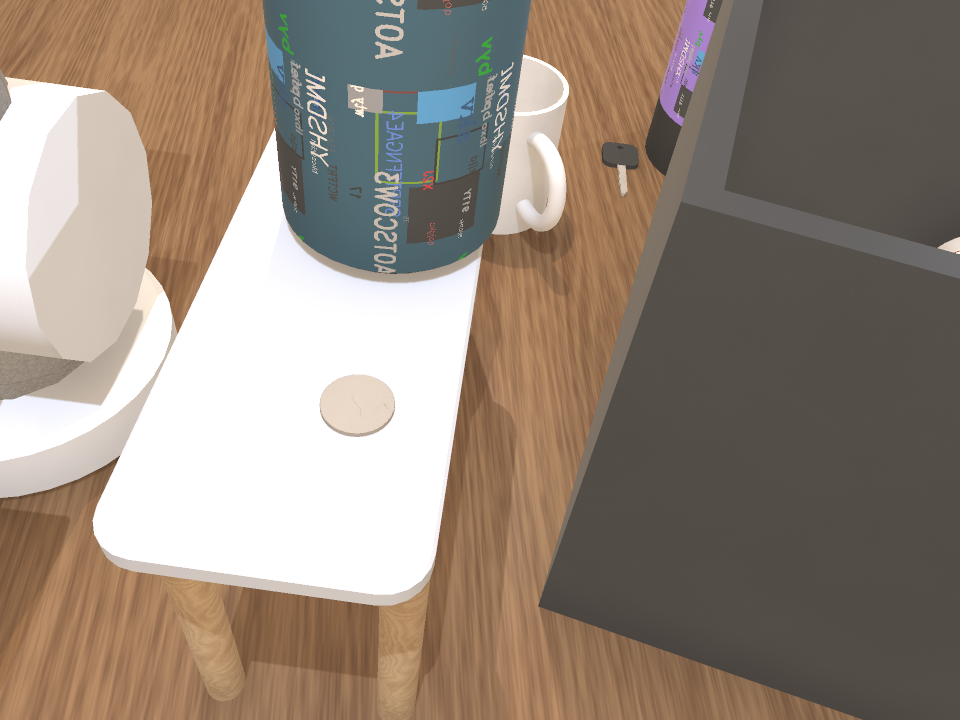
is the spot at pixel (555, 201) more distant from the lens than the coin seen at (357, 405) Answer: yep
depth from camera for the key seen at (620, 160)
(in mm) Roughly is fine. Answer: 578mm
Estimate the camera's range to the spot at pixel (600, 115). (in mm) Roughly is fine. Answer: 619mm
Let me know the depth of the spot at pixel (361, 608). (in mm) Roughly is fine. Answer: 352mm
